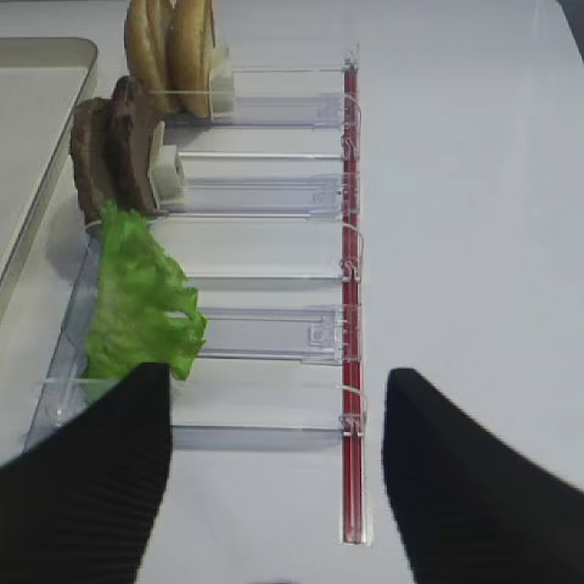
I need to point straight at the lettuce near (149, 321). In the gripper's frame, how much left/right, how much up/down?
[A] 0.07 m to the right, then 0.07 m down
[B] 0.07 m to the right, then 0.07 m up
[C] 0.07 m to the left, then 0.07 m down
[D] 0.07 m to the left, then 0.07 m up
[C] 0.07 m to the left, then 0.07 m down

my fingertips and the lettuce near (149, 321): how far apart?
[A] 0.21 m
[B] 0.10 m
[A] 0.21 m

